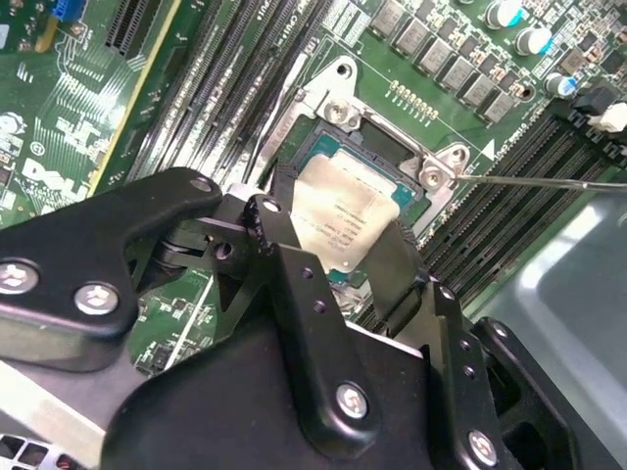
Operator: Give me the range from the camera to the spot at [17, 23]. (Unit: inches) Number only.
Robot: 4.3
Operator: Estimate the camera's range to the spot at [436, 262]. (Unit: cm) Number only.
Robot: 17.7
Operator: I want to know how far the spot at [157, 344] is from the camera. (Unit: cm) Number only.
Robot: 19.7
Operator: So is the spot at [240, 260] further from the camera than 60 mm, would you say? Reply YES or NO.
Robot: YES
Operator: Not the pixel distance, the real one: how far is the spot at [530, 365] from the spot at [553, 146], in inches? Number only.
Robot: 3.6
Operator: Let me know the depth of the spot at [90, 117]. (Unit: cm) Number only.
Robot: 14.5
